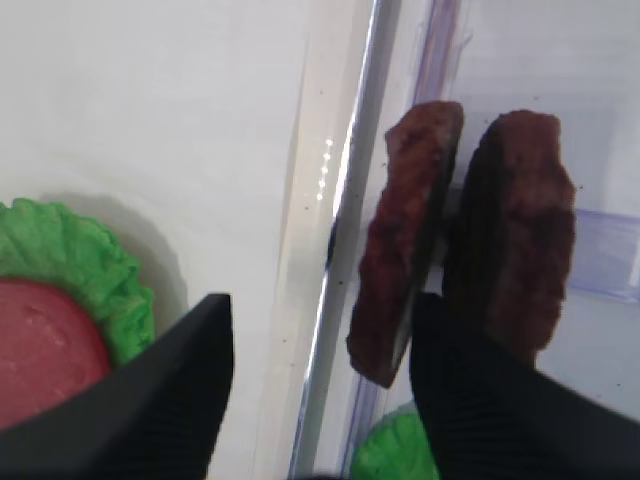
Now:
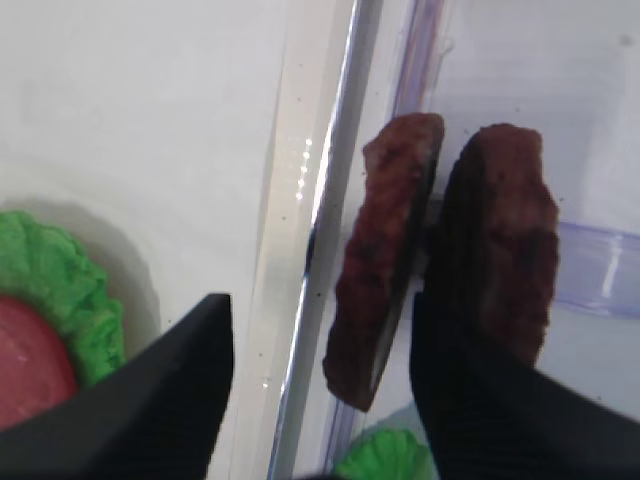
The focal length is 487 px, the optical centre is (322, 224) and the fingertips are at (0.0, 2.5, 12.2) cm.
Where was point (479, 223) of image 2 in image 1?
[497, 207]
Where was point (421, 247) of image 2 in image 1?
[441, 234]
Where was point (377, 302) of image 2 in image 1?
[399, 280]
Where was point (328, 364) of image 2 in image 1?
[352, 341]
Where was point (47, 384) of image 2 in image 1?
[82, 367]
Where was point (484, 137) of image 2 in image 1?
[503, 123]
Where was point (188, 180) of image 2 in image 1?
[214, 173]
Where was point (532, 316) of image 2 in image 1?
[548, 290]
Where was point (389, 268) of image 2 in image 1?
[410, 247]
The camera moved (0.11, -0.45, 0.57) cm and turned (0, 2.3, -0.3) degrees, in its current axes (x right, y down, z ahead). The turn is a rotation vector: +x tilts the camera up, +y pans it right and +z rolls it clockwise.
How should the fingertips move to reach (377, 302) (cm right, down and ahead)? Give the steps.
In image 1: (399, 280)
Lens distortion: small
With the camera's turn undone = (399, 280) rotated by (0, -2.3, 0.3) degrees = (379, 280)
Parallax in y = 280 - 302 = -22 px
Pixels from centre = 280 - 224 = 56 px
Depth = (focal length * move down - pixels from centre * move ahead) / parallax = (487 * (-0.45) - 56 * 0.57) / (-22) = (-219.15 - 31.92) / (-22) = -251.07 / (-22) = 11.4 cm
Right of the camera = (x - centre x) * depth / focal length = (377 - 322) * 11.4 / 487 = 1.3 cm
Down from the camera = (y - centre y) * depth / focal length = (302 - 224) * 11.4 / 487 = 1.8 cm
From the fingertips = (right, down, depth) - fingertips = (1.3, 1.8, 11.4) - (0.0, 2.5, 12.2) = (1.3, -0.7, -0.8) cm
Is that point where the fingertips would close? yes
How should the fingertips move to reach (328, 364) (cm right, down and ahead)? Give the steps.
In image 1: (352, 341)
Lens distortion: small
With the camera's turn undone = (352, 341) rotated by (0, -2.3, 0.3) degrees = (332, 341)
Parallax in y = 341 - 364 = -23 px
Pixels from centre = 341 - 224 = 117 px
Depth = (focal length * move down - pixels from centre * move ahead) / parallax = (487 * (-0.45) - 117 * 0.57) / (-23) = (-219.15 - 66.69) / (-23) = -285.84 / (-23) = 12.4 cm
Right of the camera = (x - centre x) * depth / focal length = (328 - 322) * 12.4 / 487 = 0.2 cm
Down from the camera = (y - centre y) * depth / focal length = (364 - 224) * 12.4 / 487 = 3.6 cm
From the fingertips = (right, down, depth) - fingertips = (0.2, 3.6, 12.4) - (0.0, 2.5, 12.2) = (0.2, 1.1, 0.2) cm
Is that point where the fingertips would close? maybe
